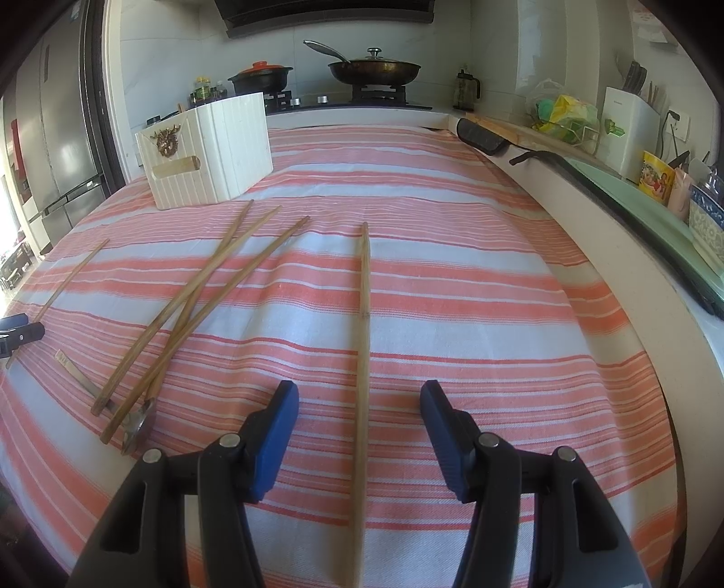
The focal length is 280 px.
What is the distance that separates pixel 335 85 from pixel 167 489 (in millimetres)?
1375

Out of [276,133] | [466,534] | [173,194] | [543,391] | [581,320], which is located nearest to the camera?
[466,534]

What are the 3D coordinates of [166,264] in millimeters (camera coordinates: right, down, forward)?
(-168, -42, 201)

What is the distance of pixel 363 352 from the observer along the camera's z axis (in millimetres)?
137

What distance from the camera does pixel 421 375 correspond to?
0.13 meters

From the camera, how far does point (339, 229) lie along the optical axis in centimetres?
21.7

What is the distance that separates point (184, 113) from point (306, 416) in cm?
31.7

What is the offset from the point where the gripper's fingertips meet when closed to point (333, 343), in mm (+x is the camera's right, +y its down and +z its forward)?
(-13, -21, 12)

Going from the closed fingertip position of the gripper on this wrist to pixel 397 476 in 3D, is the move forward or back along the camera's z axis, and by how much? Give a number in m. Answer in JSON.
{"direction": "back", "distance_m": 0.035}

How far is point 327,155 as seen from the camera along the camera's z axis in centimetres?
37.5

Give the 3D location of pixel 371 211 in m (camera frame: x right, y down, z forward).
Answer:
(0.013, -0.091, 0.239)

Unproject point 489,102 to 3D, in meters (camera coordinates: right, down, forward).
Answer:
(0.481, -0.765, 0.707)

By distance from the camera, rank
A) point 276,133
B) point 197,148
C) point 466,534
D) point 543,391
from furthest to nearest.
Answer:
point 276,133 > point 197,148 > point 543,391 > point 466,534

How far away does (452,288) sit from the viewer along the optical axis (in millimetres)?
168

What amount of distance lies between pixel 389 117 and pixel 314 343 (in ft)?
2.30

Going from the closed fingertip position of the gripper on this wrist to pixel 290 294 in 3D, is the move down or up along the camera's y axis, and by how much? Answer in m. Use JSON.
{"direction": "up", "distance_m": 0.048}

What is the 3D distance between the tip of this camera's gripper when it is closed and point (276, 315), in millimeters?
62

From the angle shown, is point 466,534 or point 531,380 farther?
point 531,380

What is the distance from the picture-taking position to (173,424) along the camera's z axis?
106mm

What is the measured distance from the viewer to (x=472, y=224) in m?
0.23

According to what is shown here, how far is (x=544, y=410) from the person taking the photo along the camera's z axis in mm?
106

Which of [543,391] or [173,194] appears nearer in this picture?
[543,391]

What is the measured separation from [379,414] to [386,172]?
0.992 feet

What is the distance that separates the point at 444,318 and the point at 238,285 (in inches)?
5.27

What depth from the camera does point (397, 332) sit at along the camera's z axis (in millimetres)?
146

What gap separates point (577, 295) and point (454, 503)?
17.9 cm

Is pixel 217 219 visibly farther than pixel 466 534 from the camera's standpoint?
Yes
